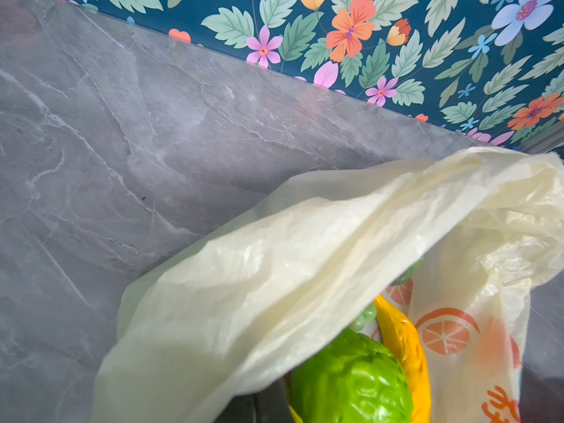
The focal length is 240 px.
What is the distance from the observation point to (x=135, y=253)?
0.576ft

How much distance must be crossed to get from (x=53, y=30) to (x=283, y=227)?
366mm

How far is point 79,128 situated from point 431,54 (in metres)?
0.538

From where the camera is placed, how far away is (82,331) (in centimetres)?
14.1

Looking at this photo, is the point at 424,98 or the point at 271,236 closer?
the point at 271,236

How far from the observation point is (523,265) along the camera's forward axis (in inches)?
8.00

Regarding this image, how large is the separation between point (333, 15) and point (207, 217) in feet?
1.153

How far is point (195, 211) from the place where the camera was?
21.4 centimetres

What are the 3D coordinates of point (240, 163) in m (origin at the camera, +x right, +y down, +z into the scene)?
(-0.048, -0.051, 0.263)

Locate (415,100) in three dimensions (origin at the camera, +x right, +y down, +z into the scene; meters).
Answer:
(0.266, -0.210, 0.514)

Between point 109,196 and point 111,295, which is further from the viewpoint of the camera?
point 109,196

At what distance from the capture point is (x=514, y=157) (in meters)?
0.165

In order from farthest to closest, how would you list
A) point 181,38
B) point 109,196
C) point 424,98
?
point 424,98 > point 181,38 > point 109,196

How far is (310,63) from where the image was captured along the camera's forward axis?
418mm

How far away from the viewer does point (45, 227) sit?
15.7cm

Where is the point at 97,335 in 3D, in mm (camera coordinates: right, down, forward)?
(-122, 77, 143)

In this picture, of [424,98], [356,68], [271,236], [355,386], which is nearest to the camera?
[271,236]

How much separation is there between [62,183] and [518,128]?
2.835 feet

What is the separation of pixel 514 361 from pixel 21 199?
37.3 centimetres

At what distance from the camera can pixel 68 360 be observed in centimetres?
13.2

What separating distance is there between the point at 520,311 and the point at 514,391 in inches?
2.21

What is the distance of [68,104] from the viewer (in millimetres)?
210
